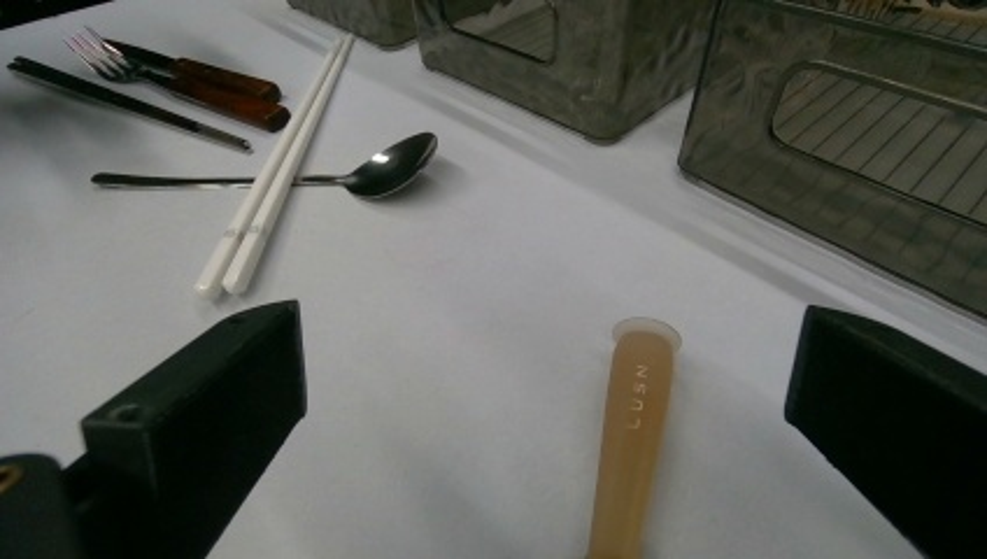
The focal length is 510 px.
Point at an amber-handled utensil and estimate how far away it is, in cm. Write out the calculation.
Pixel: (634, 446)
Edge pixels: (601, 435), (661, 442)
Span in pixels = √((661 - 601)² + (442 - 435)²) = 60 px
Real span ≈ 1.6 cm
Distance from the camera = focal length × real span / span in pixels = 510 × 1.6 / 60 = 13.6 cm
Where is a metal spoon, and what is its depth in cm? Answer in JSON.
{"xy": [387, 164], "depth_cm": 22.6}
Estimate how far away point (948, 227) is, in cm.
15.8
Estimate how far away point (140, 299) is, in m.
0.20
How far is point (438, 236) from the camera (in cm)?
21.2
